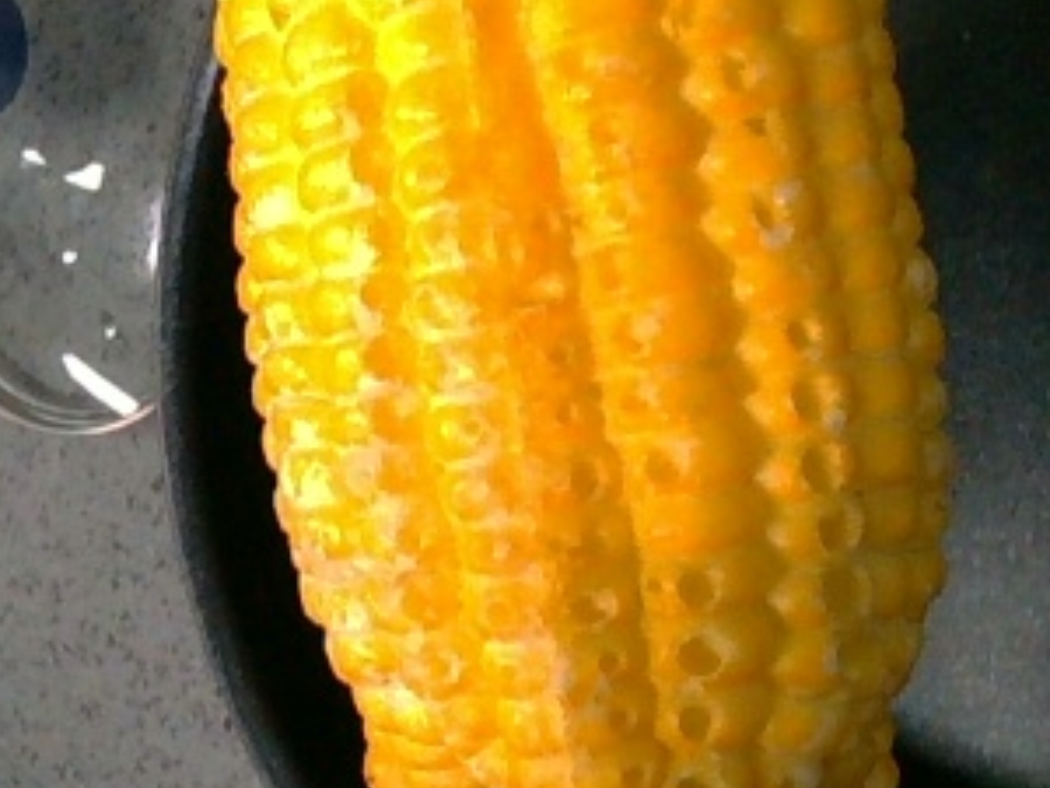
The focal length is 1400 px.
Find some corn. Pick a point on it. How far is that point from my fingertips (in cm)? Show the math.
Where the fingertips would meet: at (597, 778), depth: about 10.0 cm
Corn: at (561, 313), depth: about 8.4 cm
Forward = object depth - fingertip depth = 8.4 - 10.0 = -1.6 cm
Right of the fingertips: about -0.3 cm
Down from the fingertips: about -3.2 cm
Distance = sqrt(forward^2 + right^2 + down^2) = sqrt((-1.6)^2 + (-0.3)^2 + (-3.2)^2) = 3.6 cm
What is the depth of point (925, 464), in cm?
9.1
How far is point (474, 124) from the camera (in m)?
0.084
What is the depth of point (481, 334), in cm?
8.4
